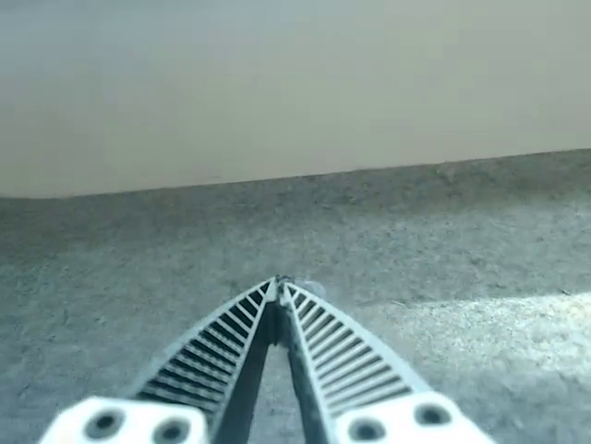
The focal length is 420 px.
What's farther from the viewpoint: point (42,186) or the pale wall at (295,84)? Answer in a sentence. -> Between point (42,186) and the pale wall at (295,84), the one lying at greater depth is point (42,186).
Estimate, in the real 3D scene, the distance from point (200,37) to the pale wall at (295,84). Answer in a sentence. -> The estimated distance from the pale wall at (295,84) to point (200,37) is 0.106 m.
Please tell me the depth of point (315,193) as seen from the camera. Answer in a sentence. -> Looking through the camera, point (315,193) is about 0.464 m away.
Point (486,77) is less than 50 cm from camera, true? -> Yes.
